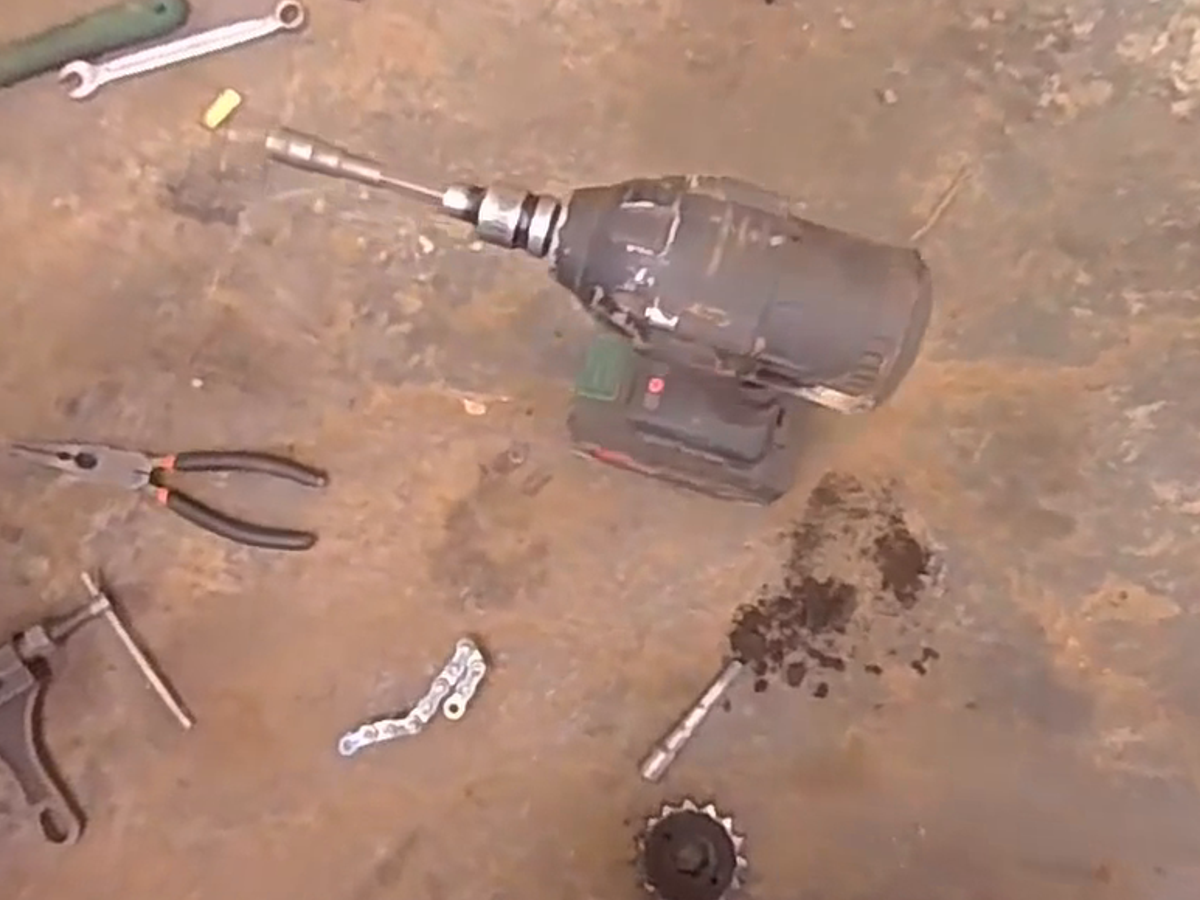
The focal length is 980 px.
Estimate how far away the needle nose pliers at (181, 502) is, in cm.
56.8
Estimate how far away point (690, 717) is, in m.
0.54
